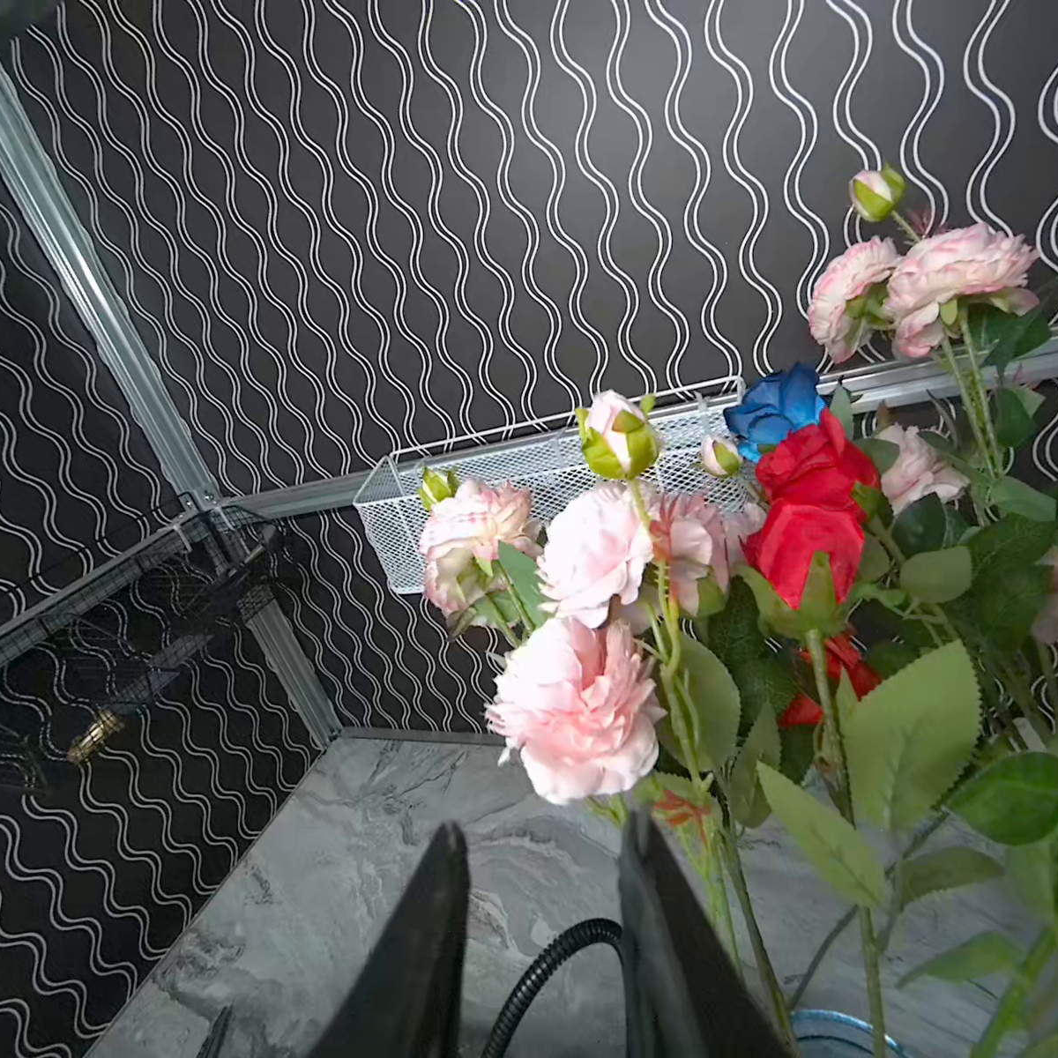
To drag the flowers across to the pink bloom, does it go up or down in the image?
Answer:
Down.
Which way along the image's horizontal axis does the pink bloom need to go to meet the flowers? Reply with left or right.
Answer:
Right.
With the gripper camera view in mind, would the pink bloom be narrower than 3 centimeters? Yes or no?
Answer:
No.
